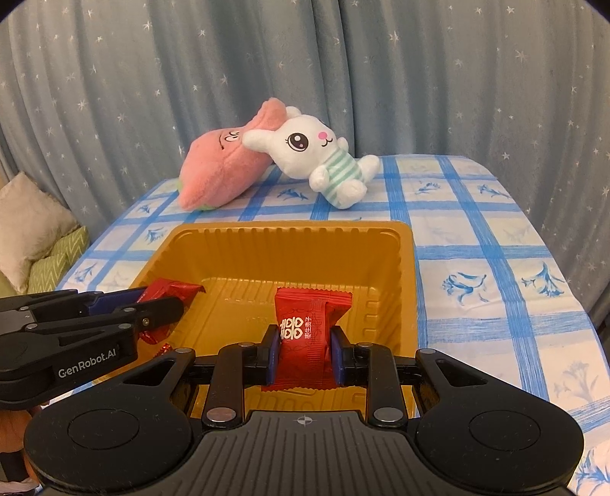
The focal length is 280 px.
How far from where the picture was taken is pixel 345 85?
0.506 m

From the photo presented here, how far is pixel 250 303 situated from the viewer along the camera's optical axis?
11.83 inches

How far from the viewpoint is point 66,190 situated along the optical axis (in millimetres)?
803

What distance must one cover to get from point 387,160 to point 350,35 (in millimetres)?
284

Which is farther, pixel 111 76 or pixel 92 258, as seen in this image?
pixel 111 76

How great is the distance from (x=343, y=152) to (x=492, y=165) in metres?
0.446

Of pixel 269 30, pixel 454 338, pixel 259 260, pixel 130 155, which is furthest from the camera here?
pixel 130 155

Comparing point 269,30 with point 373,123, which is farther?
point 373,123

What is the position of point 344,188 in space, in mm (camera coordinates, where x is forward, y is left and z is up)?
(368, -53, 100)

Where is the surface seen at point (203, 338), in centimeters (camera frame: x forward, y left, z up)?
(27.3, 10.3, -7.7)

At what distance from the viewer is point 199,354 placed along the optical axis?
0.259 meters

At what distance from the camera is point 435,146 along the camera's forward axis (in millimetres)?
574

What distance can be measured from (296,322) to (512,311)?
23.5 cm

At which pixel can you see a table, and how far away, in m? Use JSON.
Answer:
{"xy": [477, 267], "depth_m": 0.283}

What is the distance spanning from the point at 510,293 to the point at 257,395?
0.272 meters

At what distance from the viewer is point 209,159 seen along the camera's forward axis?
16.33 inches

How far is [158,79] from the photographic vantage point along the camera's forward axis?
53.0cm

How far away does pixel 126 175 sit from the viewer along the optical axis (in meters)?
0.753
